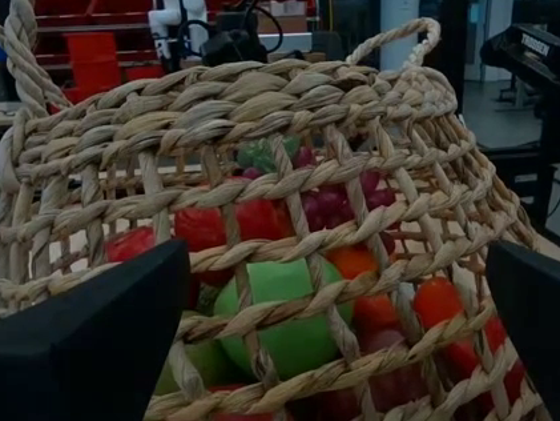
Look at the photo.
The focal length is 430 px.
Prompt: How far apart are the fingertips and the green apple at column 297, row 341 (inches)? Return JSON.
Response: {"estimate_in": 2.1}

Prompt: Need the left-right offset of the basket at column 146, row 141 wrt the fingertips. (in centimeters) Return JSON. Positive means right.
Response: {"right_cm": -6.7}

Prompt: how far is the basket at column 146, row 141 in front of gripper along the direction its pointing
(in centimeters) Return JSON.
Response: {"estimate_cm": 5.2}

